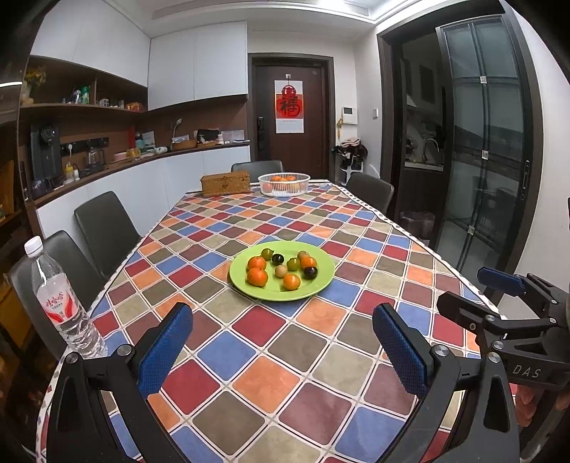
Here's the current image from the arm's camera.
Q1. What's the z-distance of the spot at pixel 378,100 from the camera?
A1. Roughly 1.688m from the viewpoint.

Q2. Can you tell how far the green plate at 320,282 is from the camera?
A2. Around 0.412m.

Q3. Under 1m from the camera, the spot at pixel 239,89?
A3. Nope

Q4. Identify the one closer to the camera: the spot at pixel 131,290 or the spot at pixel 107,213.
A4. That would be the spot at pixel 131,290.

Q5. What depth does the camera see the spot at pixel 116,129 at?
A5. Around 1.465m.

Q6. At what distance from the camera does the spot at pixel 451,148 appear?
A6. The camera is 1.094m from the spot at pixel 451,148.

